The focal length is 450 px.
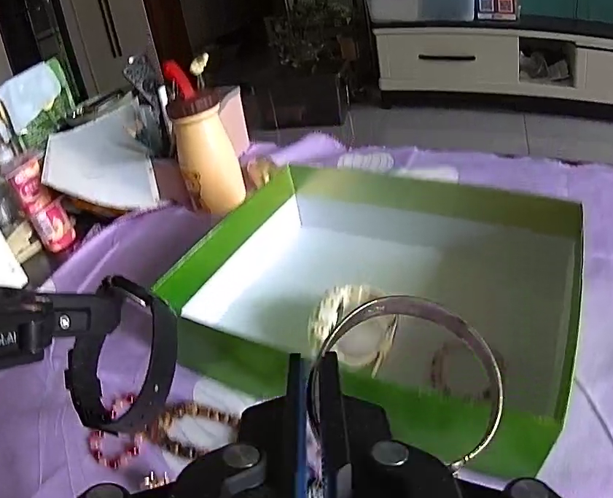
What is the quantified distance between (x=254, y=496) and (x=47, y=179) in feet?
1.592

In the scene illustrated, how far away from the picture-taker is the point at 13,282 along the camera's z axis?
475mm

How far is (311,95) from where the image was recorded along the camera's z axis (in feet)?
5.929

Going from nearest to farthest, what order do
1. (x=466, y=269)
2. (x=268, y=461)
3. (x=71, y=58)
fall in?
(x=268, y=461)
(x=466, y=269)
(x=71, y=58)

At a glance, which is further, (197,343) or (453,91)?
(453,91)

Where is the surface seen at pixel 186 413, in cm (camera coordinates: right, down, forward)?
(-8.8, 11.9, 30.3)

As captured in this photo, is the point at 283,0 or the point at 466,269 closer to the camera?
the point at 466,269

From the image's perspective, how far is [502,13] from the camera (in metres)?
1.551

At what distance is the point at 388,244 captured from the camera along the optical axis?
1.392 feet

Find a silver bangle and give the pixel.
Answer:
(482,354)

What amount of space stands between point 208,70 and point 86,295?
10.269 ft

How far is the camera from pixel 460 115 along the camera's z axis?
176.3 cm

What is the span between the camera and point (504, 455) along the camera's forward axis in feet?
0.676

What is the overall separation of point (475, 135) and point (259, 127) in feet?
3.158

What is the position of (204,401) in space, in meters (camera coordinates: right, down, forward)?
(-0.075, 0.112, 0.311)

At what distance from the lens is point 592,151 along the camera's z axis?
137.9 centimetres

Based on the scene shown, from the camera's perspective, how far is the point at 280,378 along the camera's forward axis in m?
0.266

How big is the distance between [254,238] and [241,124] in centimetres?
29.9
